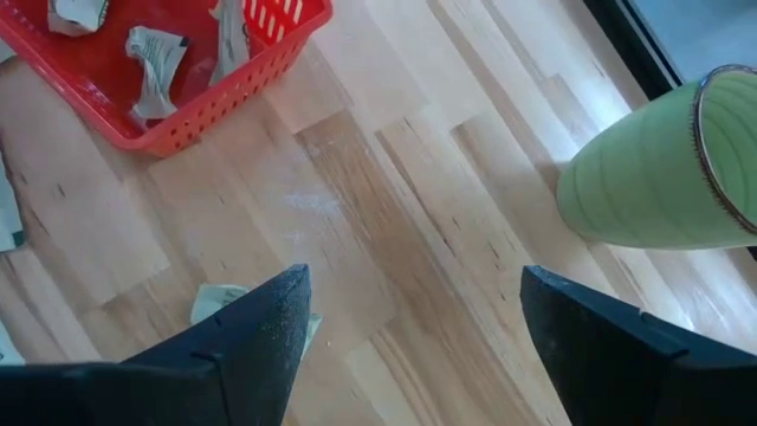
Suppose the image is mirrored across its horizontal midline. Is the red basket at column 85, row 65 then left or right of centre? left
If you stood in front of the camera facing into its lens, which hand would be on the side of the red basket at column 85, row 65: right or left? right
